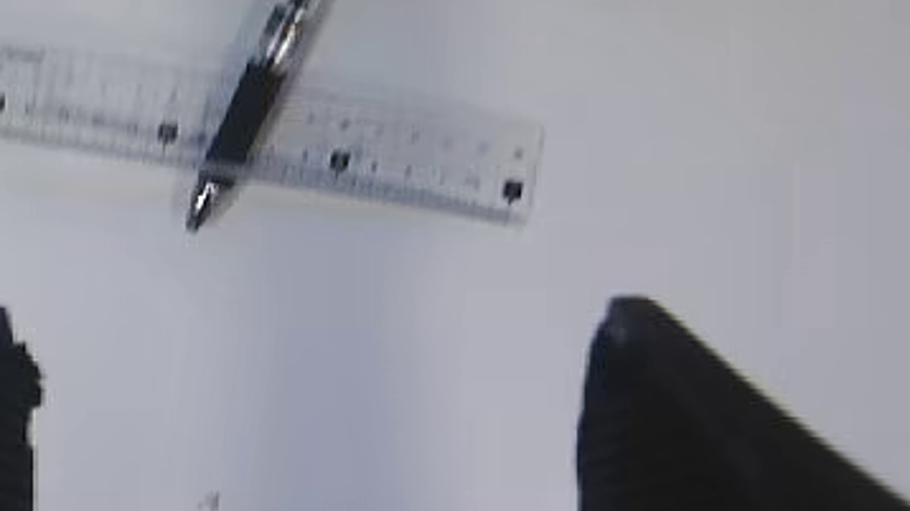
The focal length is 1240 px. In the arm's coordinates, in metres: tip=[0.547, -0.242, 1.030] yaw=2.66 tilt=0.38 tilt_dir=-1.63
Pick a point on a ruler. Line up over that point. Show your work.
Ruler: pixel (380, 130)
Going straight down, the gripper lands at: (418, 101)
Offset right in the image ≈ -0.011 m
Offset up in the image ≈ -0.008 m
Image right, in the arm's axes = (cos(yaw), sin(yaw)) = (cos(2.66), sin(2.66)) = (-0.886, 0.463)
Image up, in the arm's axes = (-sin(yaw), cos(yaw)) = (-0.463, -0.886)
Move = offset right * image right + offset up * image up = -0.011 * (-0.886, 0.463) + (-0.008) * (-0.463, -0.886) = (0.013, 0.002) m
New position = tip + move = (0.547, -0.242) + (0.013, 0.002) = (0.560, -0.240) m
Length of the move = sqrt(0.013^2 + 0.002^2) = 0.013 m
Lined up before the move (within 0.02 m)? 0.013 < 0.02, so yes
